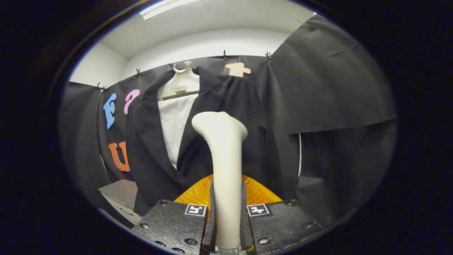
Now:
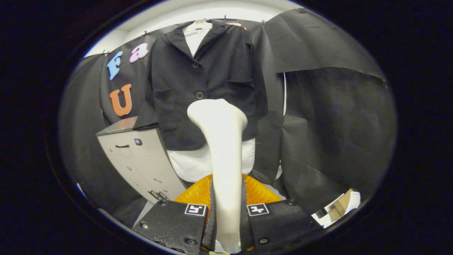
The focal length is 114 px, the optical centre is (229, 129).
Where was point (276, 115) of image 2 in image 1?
[290, 179]
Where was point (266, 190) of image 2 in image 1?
on the gripper
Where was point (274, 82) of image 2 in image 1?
[288, 145]
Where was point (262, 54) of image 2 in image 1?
[270, 105]
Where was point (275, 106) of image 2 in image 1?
[290, 172]
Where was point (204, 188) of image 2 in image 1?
on the gripper
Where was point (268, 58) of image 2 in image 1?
[277, 111]
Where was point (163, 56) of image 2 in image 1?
[132, 149]
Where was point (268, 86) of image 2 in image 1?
[280, 148]
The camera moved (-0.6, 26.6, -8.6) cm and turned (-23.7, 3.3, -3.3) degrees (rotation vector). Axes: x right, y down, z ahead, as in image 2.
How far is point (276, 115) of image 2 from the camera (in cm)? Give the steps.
Same point in image 1: (290, 179)
Lens distortion: too large to triangulate
Estimated depth: about 91.6 cm
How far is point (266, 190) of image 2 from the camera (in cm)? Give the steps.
Same point in image 1: it moves with the camera, so can't triangulate
Estimated depth: about 9.4 cm
